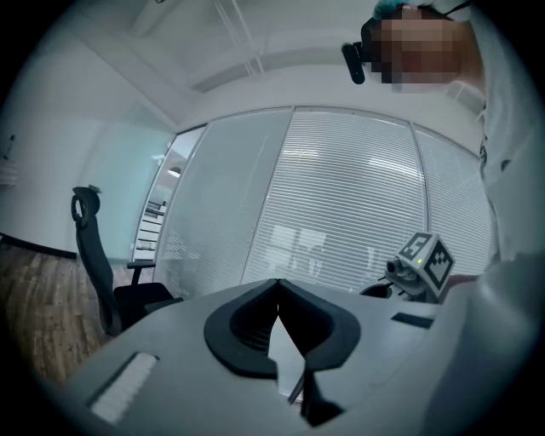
The distance between the lens and pixel (225, 150) is 115.9 cm.
Looking at pixel (347, 158) and pixel (235, 163), what sits nearer the lens is pixel (347, 158).
Measured from the camera, the closer of pixel (243, 157) and pixel (277, 211) is pixel (277, 211).
Comparing pixel (329, 183) with pixel (213, 163), the object at greater depth is pixel (213, 163).
From pixel (347, 158) to pixel (277, 211) it is 61.2 cm.
